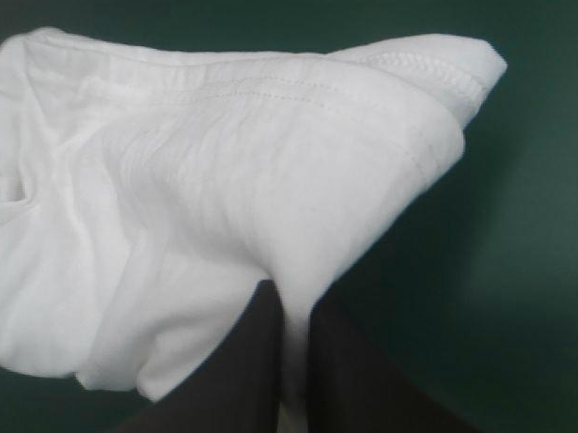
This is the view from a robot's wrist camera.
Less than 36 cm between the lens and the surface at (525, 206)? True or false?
true
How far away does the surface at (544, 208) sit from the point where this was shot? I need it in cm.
approximately 15.7 cm
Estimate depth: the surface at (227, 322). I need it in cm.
approximately 14.3 cm
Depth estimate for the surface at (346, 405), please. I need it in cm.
approximately 6.9 cm
